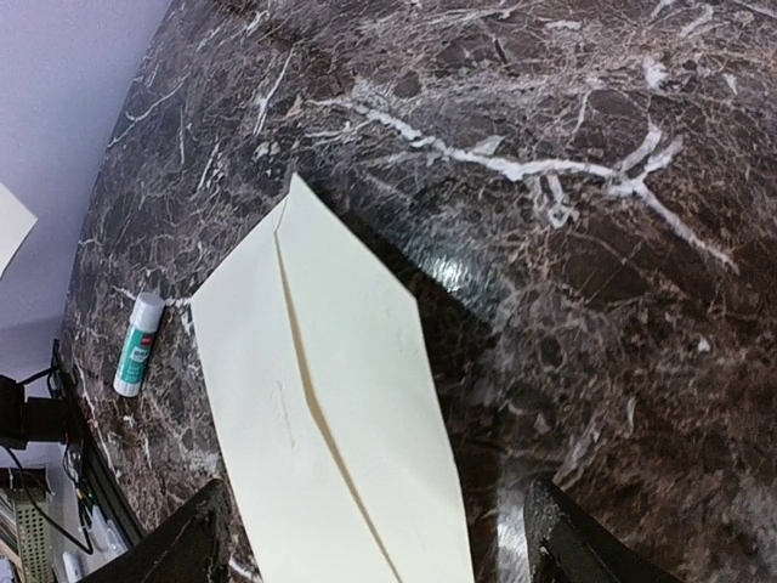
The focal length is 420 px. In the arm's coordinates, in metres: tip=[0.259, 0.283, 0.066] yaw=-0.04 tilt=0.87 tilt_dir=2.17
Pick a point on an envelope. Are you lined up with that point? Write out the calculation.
Envelope: pixel (333, 437)
Spot straight below the gripper: (472, 463)
Error right in the picture ≈ -0.064 m
Error up in the picture ≈ 0.005 m
Picture right, in the arm's axes = (cos(yaw), sin(yaw)) = (cos(-0.04), sin(-0.04)) = (0.999, -0.040)
Picture up, in the arm's axes = (-sin(yaw), cos(yaw)) = (0.040, 0.999)
Move = error right · picture right + error up · picture up = -0.064 · (0.999, -0.040) + 0.005 · (0.040, 0.999) = (-0.064, 0.008) m
New position = tip + move = (0.259, 0.283) + (-0.064, 0.008) = (0.195, 0.291) m
Distance to move = √((-0.064)² + 0.008²) = 0.064 m
Lined up (within 0.02 m)? 0.064 ≥ 0.02, so no
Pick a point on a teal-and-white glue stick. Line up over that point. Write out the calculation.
Teal-and-white glue stick: pixel (149, 306)
Spot straight below the gripper: (472, 463)
Error right in the picture ≈ -0.244 m
Error up in the picture ≈ 0.081 m
Picture right, in the arm's axes = (cos(yaw), sin(yaw)) = (cos(-0.04), sin(-0.04)) = (0.999, -0.040)
Picture up, in the arm's axes = (-sin(yaw), cos(yaw)) = (0.040, 0.999)
Move = error right · picture right + error up · picture up = -0.244 · (0.999, -0.040) + 0.081 · (0.040, 0.999) = (-0.241, 0.091) m
New position = tip + move = (0.259, 0.283) + (-0.241, 0.091) = (0.018, 0.374) m
Distance to move = √((-0.241)² + 0.091²) = 0.258 m
Lined up before the move (within 0.02 m)? 0.258 ≥ 0.02, so no
